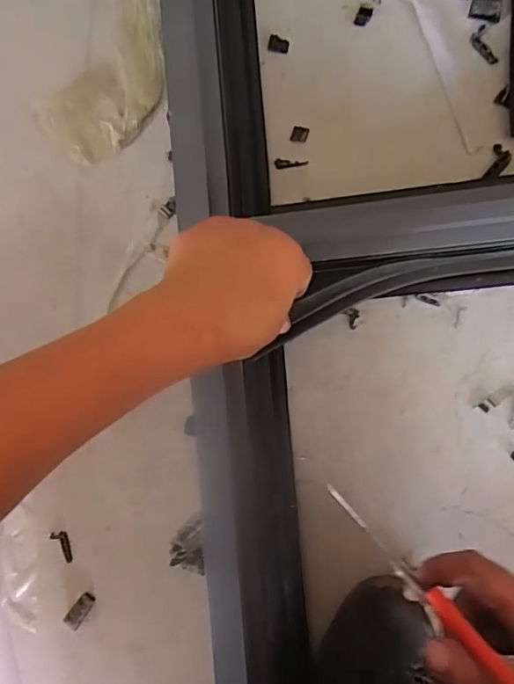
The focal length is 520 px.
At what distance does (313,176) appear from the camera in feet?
1.42

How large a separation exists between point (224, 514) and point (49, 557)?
21.4 cm

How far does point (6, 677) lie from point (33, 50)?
1.913 ft

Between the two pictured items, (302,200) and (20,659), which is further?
(20,659)

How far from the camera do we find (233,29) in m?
0.43

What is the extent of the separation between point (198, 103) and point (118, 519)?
1.155 ft

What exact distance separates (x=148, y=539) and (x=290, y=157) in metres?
0.35

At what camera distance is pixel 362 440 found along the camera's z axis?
1.393 ft

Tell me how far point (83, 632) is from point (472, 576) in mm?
353

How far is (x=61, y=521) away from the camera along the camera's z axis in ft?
1.54

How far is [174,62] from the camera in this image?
37.0 centimetres

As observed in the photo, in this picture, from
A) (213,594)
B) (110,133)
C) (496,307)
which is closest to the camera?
(213,594)

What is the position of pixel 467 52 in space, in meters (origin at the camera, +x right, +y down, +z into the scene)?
(0.167, -0.230, 0.409)

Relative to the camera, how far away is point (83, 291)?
1.487ft

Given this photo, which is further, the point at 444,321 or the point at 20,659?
the point at 20,659

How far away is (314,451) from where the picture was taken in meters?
0.43

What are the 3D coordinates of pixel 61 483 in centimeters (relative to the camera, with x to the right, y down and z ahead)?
(-17.8, 12.9, 47.0)

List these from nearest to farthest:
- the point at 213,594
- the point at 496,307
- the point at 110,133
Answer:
the point at 213,594, the point at 496,307, the point at 110,133

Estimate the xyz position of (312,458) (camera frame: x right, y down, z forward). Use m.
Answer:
(0.046, 0.096, 0.426)

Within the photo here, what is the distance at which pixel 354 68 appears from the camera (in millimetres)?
427

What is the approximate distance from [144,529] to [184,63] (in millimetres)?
377

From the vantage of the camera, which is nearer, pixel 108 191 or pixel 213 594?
pixel 213 594

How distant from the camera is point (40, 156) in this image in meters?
0.47
